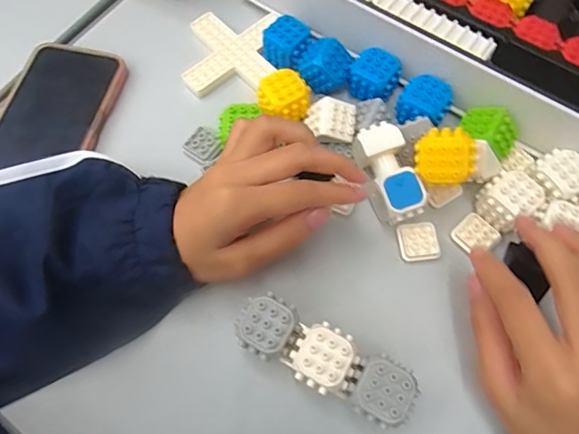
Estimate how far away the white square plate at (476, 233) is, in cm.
30.3
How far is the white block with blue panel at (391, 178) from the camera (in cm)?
30.4
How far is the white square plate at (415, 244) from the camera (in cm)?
30.3
